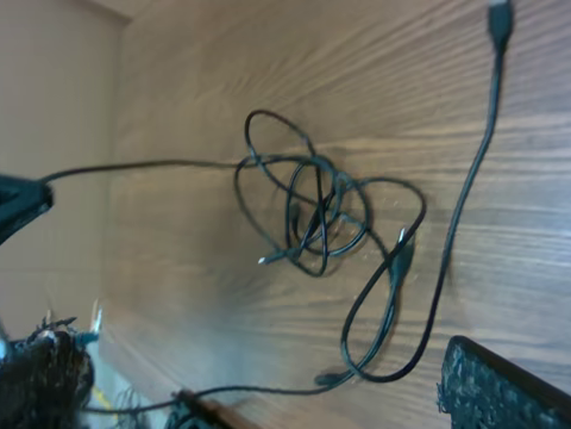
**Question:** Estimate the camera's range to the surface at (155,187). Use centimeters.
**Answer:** 73.7 cm

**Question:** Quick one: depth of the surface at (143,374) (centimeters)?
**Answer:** 71.4 cm

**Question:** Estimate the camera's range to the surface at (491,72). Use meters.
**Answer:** 0.314 m

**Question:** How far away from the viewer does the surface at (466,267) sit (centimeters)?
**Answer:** 31.7 cm

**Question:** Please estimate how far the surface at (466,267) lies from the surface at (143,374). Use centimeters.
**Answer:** 62.9 cm

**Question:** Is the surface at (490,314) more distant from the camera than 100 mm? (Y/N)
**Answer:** Y

